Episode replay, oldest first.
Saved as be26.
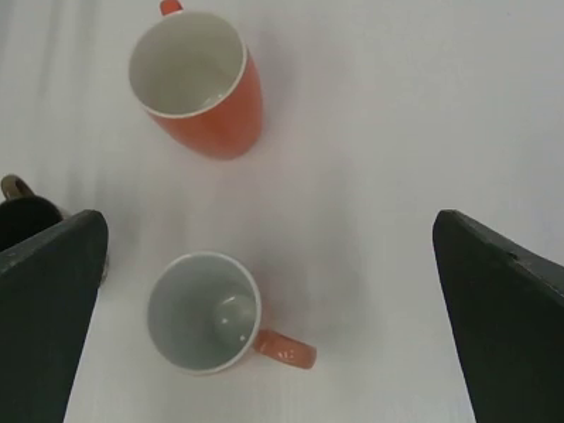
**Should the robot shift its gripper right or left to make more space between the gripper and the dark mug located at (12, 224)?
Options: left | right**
right

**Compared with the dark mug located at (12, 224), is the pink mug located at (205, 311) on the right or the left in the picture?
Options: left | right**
right

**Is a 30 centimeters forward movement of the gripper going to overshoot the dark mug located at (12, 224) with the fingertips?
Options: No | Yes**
Yes

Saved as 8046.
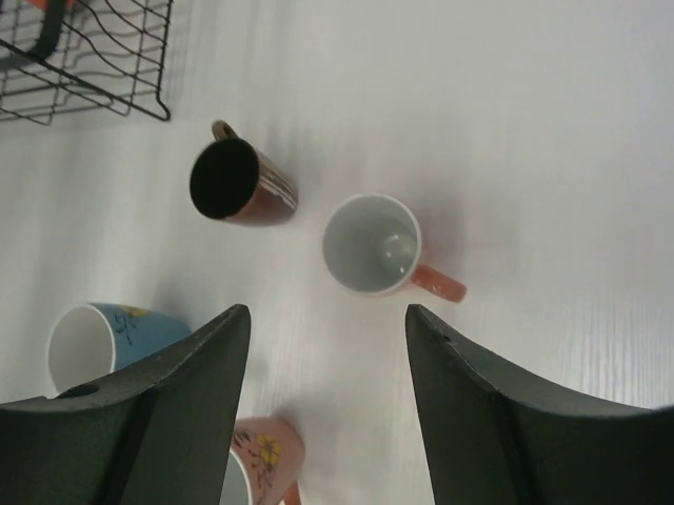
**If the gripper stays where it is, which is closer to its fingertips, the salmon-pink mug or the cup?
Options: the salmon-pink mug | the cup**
the salmon-pink mug

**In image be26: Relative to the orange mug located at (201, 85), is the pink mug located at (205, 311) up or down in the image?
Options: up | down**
down

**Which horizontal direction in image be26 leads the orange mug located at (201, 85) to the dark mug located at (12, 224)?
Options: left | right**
left

